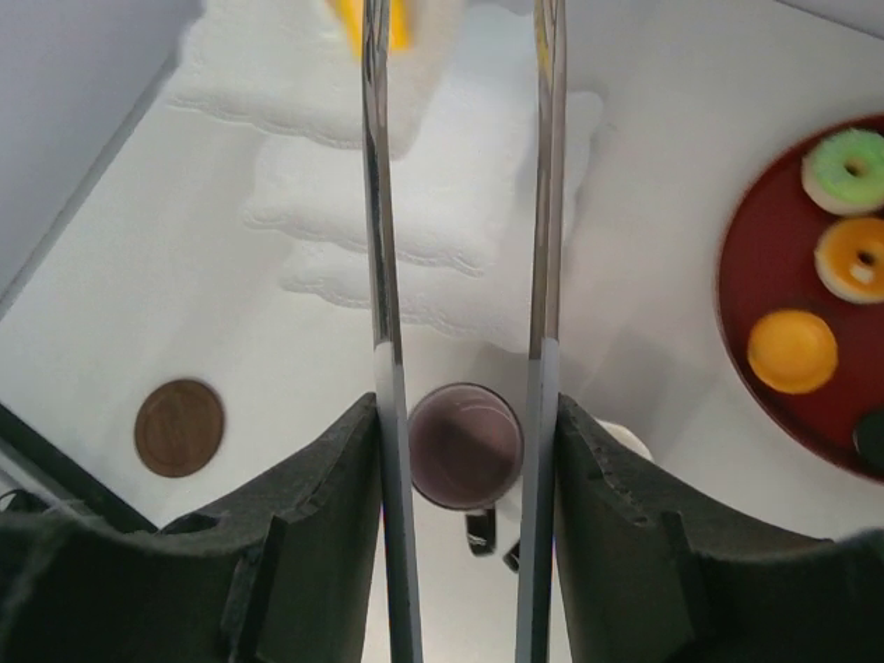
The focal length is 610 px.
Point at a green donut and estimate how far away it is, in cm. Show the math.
Location: (855, 164)
Endpoints: (831, 211), (871, 131)
Apparent size = sqrt((871 - 831)^2 + (211 - 131)^2) = 89 px
Real size: about 7.0 cm
Depth = focal length * real size / apparent size = 610 * 7.0 / 89 = 48.0 cm
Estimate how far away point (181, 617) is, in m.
0.047
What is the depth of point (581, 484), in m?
0.099
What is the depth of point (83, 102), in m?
0.652
